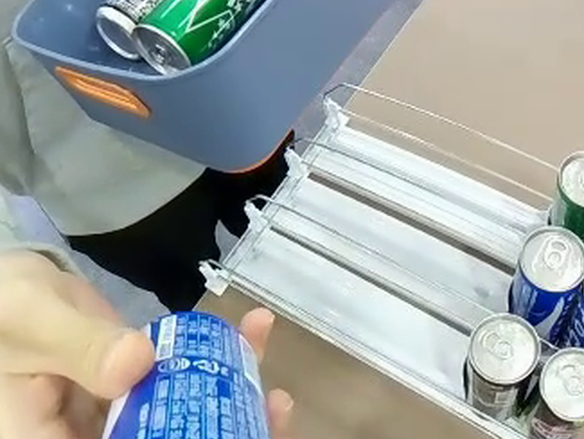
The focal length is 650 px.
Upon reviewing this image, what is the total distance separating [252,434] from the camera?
0.15 m

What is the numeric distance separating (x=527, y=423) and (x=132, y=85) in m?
0.39

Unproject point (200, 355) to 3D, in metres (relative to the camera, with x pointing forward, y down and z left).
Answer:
(0.178, 0.038, 0.025)

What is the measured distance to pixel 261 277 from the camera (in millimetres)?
638

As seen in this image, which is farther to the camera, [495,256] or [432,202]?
[432,202]

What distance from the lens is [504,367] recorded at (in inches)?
16.85

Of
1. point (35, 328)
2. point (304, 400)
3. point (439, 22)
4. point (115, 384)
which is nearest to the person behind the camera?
point (115, 384)

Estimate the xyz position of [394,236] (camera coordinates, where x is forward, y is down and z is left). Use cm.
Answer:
(63.1, 1.5, -10.1)

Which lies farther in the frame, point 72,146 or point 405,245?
point 405,245

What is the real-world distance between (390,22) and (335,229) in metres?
1.57

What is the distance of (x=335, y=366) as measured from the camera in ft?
1.91

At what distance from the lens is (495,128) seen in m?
0.67

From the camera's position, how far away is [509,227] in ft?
2.00

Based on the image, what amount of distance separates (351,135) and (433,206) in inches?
4.93

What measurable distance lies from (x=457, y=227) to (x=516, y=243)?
0.06 meters

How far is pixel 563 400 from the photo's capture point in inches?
16.02

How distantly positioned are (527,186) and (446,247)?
111mm

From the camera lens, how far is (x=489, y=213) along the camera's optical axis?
62.0cm

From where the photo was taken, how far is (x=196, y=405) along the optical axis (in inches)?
5.85

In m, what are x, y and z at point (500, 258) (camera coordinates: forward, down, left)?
(0.595, 0.032, -0.199)

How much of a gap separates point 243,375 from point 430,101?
22.89 inches

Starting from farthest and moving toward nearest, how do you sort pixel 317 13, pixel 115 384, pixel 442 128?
1. pixel 442 128
2. pixel 317 13
3. pixel 115 384

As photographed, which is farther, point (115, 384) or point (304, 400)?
point (304, 400)
